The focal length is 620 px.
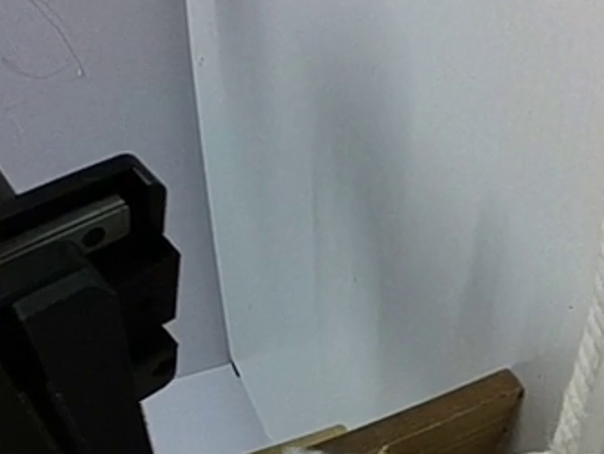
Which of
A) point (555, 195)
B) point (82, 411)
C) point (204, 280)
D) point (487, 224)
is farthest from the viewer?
point (204, 280)

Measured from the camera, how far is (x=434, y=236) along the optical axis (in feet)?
0.748

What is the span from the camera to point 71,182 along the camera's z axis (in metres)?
0.132

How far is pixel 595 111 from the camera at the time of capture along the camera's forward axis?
0.443ft

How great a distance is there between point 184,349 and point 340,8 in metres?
0.652

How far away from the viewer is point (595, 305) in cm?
13.5

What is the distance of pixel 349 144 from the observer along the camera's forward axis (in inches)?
11.11

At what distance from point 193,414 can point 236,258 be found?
28.8cm

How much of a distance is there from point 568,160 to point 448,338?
0.346 feet

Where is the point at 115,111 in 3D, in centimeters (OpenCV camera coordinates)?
(-19.7, -12.4, 63.0)

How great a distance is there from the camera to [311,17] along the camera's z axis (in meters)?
0.288

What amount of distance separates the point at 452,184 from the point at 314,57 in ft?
0.402

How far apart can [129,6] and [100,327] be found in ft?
1.794

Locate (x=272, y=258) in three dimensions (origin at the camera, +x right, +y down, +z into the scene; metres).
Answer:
(-0.022, 0.024, 0.468)

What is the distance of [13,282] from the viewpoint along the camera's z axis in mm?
108

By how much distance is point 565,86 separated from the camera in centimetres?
14.3

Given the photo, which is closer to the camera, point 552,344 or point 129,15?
point 552,344

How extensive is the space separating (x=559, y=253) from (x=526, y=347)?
0.039 m

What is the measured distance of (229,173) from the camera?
1.790 ft

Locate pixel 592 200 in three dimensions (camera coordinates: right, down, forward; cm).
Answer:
(7.2, -0.7, 14.3)

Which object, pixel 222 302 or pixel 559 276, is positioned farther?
pixel 222 302

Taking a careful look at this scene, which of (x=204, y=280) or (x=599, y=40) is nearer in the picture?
(x=599, y=40)

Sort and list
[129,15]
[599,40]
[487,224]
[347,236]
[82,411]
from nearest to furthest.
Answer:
[82,411] → [599,40] → [487,224] → [347,236] → [129,15]
